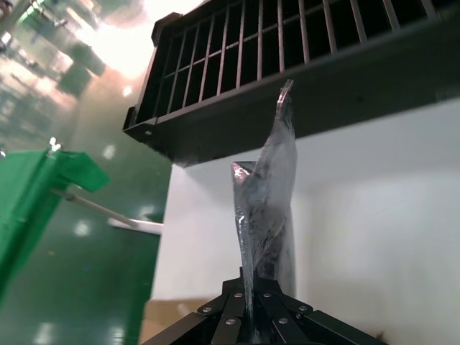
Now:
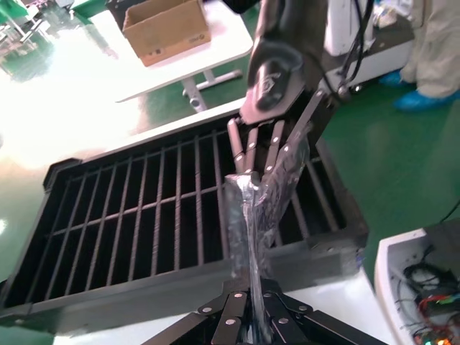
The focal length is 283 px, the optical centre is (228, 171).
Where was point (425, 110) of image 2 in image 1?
out of view
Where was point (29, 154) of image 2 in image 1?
[127, 70]
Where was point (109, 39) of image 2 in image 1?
out of view
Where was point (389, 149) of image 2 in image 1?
out of view
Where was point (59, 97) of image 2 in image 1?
[145, 14]
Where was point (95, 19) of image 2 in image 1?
out of view
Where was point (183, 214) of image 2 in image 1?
[286, 38]
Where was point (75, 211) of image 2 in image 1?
[181, 58]
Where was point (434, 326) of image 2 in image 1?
out of view
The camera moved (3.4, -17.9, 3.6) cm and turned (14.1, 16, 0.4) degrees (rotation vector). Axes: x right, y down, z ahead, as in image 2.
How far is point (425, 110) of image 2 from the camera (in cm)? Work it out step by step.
In image 1: out of view, so can't triangulate
Depth by eye: about 155.5 cm
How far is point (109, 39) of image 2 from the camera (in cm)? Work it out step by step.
In image 1: out of view, so can't triangulate
Depth by eye: about 407.9 cm
